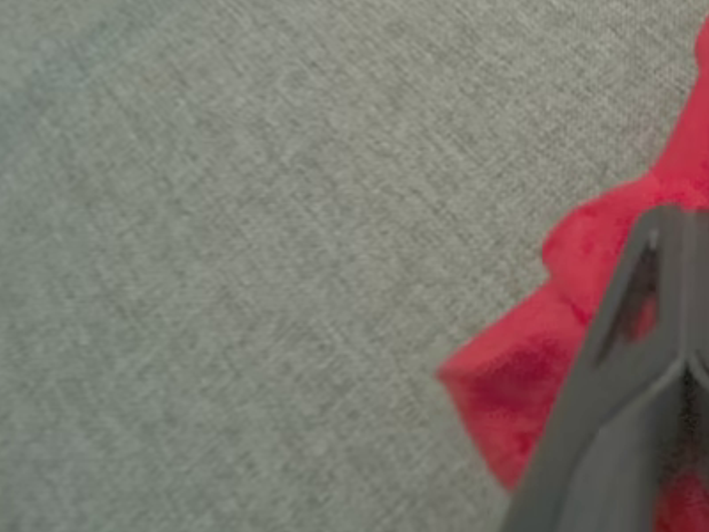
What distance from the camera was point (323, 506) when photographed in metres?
0.131

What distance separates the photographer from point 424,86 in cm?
15.5

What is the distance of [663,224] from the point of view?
0.297 ft

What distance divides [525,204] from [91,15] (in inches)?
4.01

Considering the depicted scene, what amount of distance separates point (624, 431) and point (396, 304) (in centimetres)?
7.2

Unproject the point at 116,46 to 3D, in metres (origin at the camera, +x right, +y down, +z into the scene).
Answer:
(-0.044, -0.042, 0.185)

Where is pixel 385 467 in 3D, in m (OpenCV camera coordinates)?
(0.005, 0.028, 0.129)

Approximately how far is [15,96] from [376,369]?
0.097 meters

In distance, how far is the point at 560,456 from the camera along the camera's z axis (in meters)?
0.069

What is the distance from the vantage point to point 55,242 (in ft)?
0.556

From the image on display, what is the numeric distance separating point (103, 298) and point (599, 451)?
0.109 m

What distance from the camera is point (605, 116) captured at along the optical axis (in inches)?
5.51

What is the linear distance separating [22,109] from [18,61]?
0.49 inches

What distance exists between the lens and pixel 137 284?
0.159 meters

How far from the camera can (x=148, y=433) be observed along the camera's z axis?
0.147 meters

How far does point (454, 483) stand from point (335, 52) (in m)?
0.081

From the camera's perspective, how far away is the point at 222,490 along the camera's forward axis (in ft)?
0.454

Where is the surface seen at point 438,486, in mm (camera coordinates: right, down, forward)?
(12, 30, 125)
